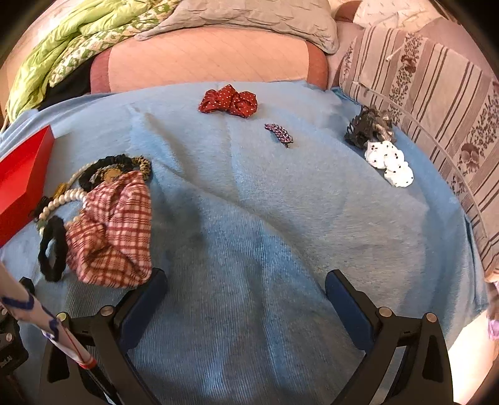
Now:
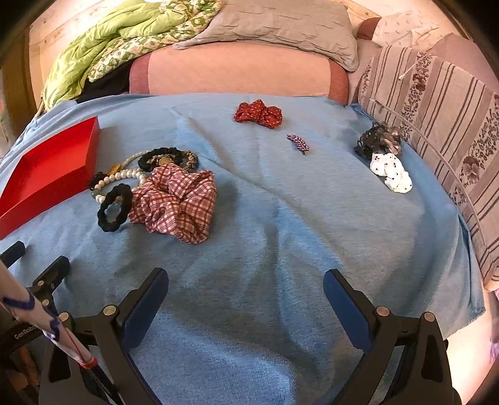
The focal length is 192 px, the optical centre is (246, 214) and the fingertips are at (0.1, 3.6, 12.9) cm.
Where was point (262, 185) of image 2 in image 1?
[235, 199]
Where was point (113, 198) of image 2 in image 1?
[50, 234]
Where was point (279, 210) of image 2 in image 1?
[262, 237]
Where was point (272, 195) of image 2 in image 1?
[251, 216]
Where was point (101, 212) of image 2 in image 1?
[42, 254]
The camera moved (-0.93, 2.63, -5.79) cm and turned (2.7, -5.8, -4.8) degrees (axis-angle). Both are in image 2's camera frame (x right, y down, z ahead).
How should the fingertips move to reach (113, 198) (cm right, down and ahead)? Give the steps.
Match in image 1: (50, 234)
Lens distortion: too large to triangulate
Estimated depth ≈ 17.4 cm
Right of the camera ≈ -14.5 cm
Down from the camera ≈ -1.8 cm
Offset = (right, down, depth) - fingertips = (-14.5, -1.8, 17.4) - (0.1, 3.6, 12.9) = (-14.6, -5.4, 4.5) cm
Would closing now pinch that exact spot? no
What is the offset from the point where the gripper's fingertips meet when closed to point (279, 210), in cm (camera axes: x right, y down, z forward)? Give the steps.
Match in image 1: (262, 237)
Lens distortion: small
Corrected for the turn = (262, 237) rotated by (-2.7, 5.8, 4.8) degrees = (280, 249)
Parallax in y = 249 - 210 = 39 px
Pixels from centre = 249 - 214 = 35 px
Depth = (focal length * move down - pixels from centre * move ahead) / parallax = (192 * 2.63 - 35 * (-5.79)) / 39 = (504.96 - (-202.65)) / 39 = 707.61 / 39 = 18.1 cm
Right of the camera = (x - centre x) * depth / focal length = (279 - 246) * 18.1 / 192 = 3.1 cm
Down from the camera = (y - centre y) * depth / focal length = (210 - 214) * 18.1 / 192 = -0.4 cm
Offset = (right, down, depth) - fingertips = (3.1, -0.4, 18.1) - (0.1, 3.6, 12.9) = (3.0, -4.0, 5.2) cm
Would closing now pinch that exact spot? no
